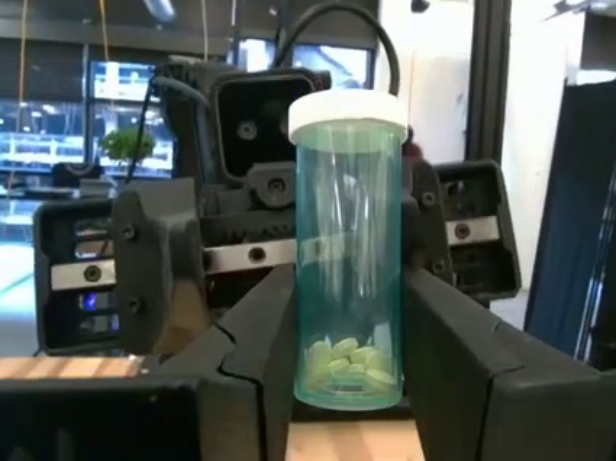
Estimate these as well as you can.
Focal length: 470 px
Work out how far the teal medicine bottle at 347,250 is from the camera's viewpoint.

96 mm

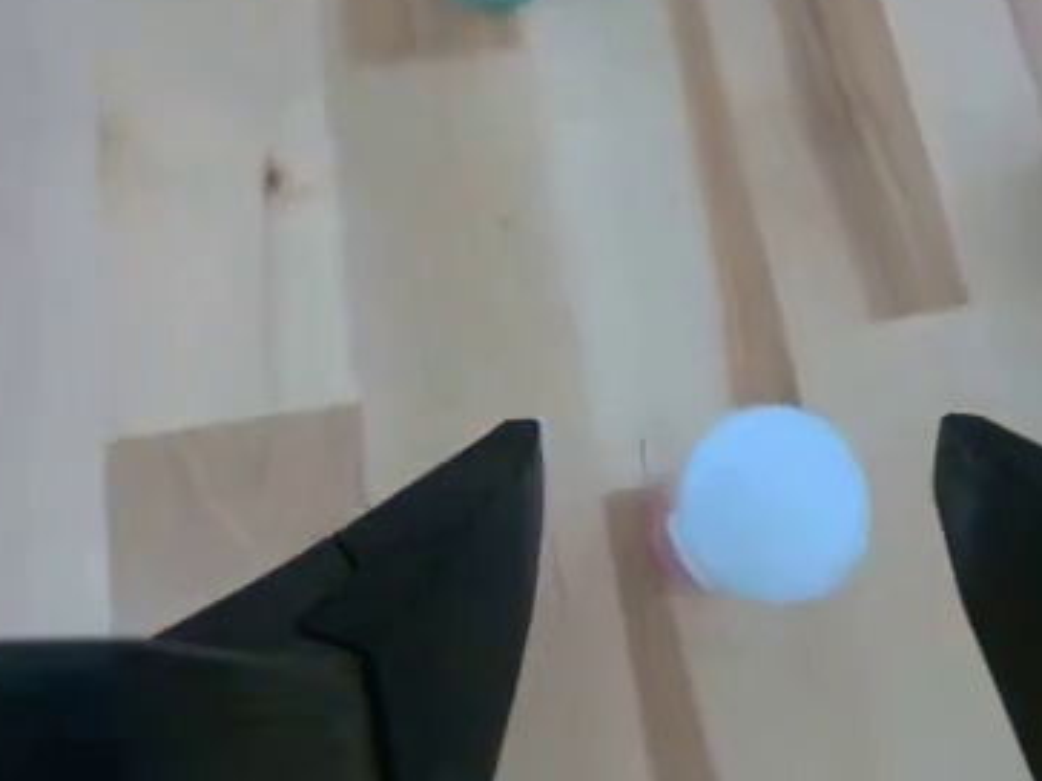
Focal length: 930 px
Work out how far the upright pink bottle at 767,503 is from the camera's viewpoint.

124 mm

